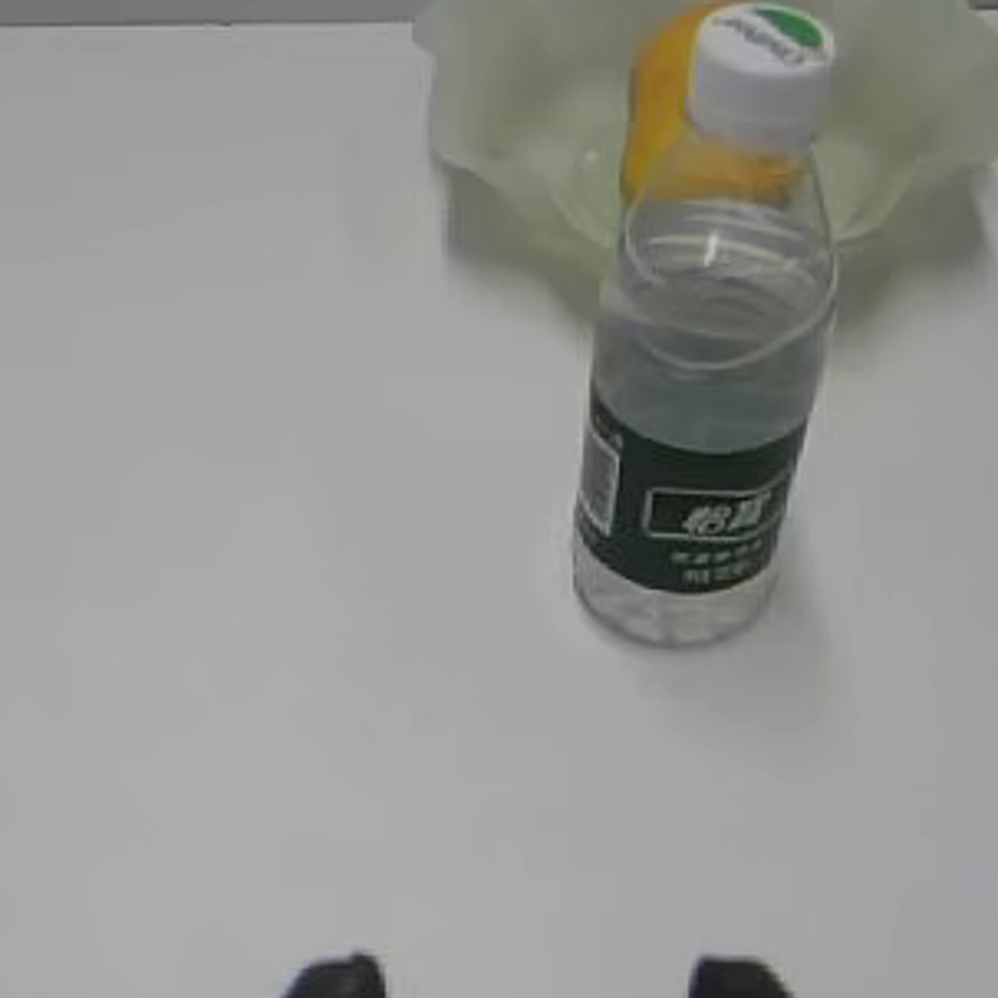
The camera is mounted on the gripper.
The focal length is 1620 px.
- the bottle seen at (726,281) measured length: 16.9 centimeters.
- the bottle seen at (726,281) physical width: 5.4 centimeters.
